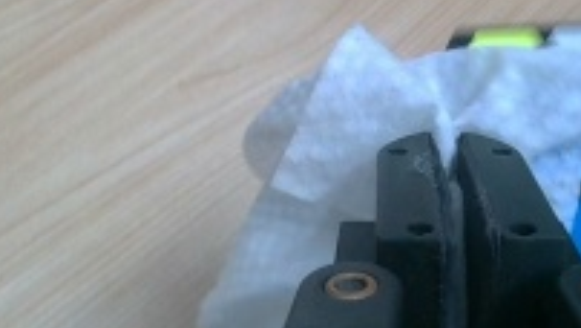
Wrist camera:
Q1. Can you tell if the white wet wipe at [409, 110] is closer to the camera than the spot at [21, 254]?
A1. yep

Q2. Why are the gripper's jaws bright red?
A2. They're black, not red.

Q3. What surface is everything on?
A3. Things are on a light wood-grain surface.

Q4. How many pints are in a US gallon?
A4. 8 pints

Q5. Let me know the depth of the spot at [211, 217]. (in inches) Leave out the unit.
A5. 8.4

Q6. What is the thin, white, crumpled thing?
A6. It looks like a wipe or tissue.

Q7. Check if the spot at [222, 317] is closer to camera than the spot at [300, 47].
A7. yep

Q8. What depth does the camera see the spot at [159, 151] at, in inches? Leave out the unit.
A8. 8.9

